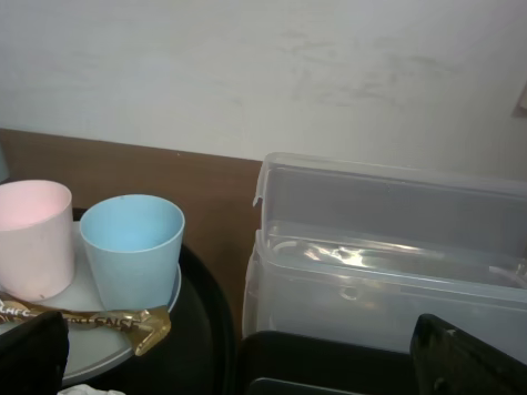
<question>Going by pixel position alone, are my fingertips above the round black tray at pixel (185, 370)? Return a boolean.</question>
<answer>True</answer>
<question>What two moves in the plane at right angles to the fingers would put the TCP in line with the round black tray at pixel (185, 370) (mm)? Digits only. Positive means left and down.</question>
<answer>(+39, +156)</answer>
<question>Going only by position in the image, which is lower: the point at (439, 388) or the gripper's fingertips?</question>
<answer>The point at (439, 388)</answer>
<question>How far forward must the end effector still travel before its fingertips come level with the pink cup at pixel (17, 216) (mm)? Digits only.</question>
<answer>200</answer>
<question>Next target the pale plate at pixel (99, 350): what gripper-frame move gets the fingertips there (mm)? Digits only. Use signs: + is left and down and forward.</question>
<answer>(+106, +147, +128)</answer>
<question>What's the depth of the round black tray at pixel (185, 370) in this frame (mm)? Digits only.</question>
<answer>268</answer>
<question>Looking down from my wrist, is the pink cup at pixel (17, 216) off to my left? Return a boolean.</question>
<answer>True</answer>
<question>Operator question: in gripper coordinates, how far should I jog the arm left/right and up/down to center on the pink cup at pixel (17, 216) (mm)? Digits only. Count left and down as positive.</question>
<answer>(+191, +71)</answer>
